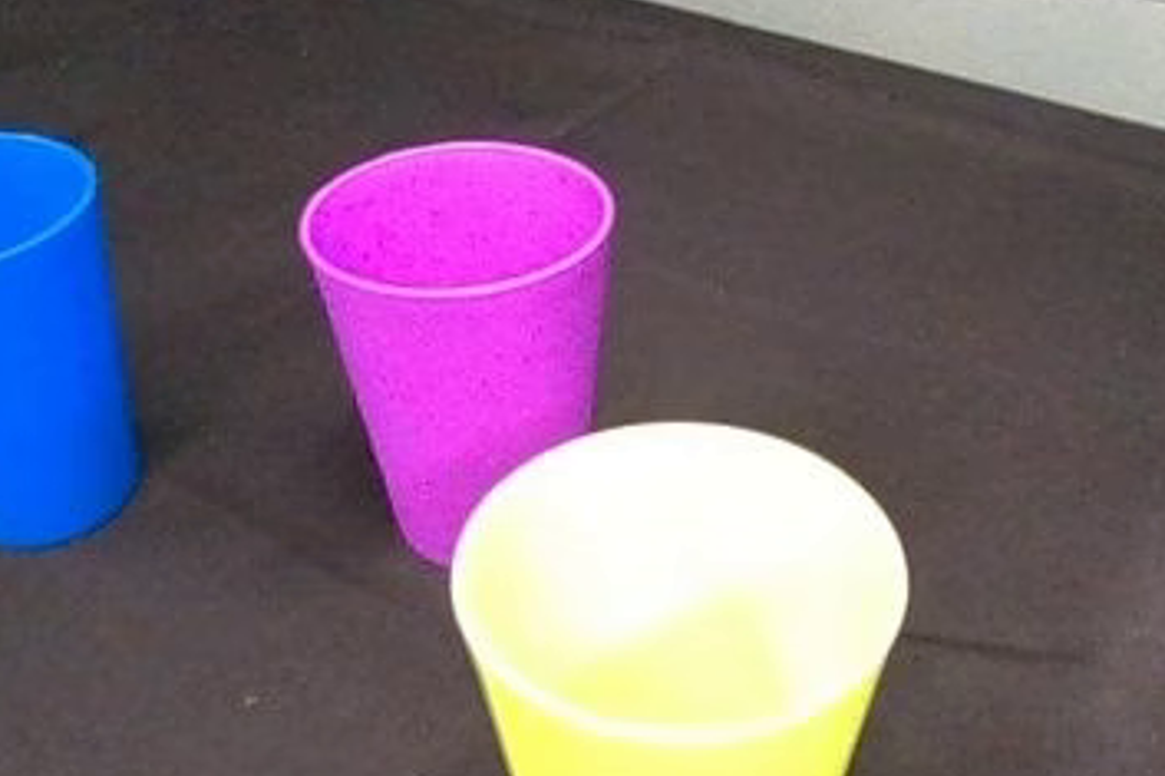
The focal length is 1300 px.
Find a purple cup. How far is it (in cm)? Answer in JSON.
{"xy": [460, 255], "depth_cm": 30.2}
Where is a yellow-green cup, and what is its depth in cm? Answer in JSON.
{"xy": [674, 592], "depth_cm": 22.1}
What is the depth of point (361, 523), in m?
0.32
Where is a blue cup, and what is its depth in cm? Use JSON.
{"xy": [21, 378], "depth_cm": 27.5}
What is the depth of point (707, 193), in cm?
44.1
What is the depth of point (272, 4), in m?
0.59
